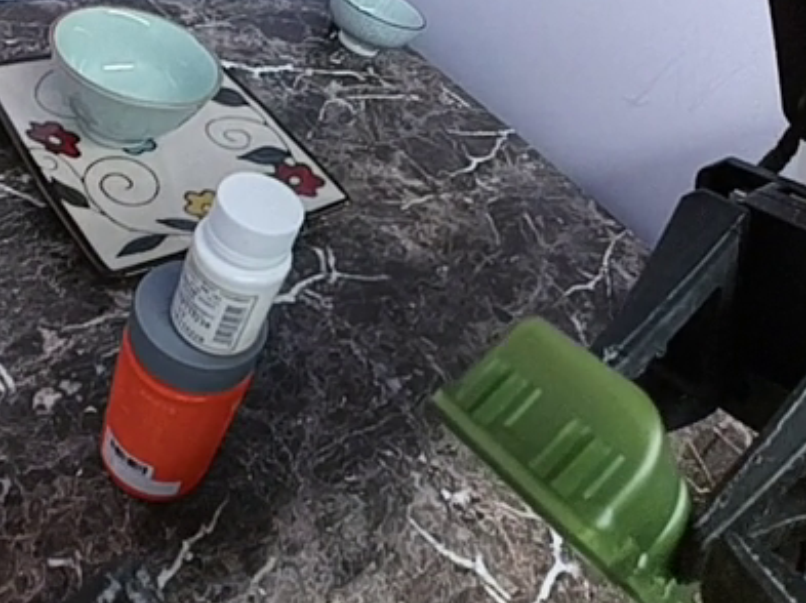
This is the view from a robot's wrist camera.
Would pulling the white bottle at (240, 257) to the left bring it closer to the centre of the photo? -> No.
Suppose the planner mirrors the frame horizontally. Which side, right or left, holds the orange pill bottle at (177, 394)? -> Right.
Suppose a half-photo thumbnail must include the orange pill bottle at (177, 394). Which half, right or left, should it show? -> Left.
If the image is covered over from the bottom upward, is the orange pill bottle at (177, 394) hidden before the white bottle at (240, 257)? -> Yes.
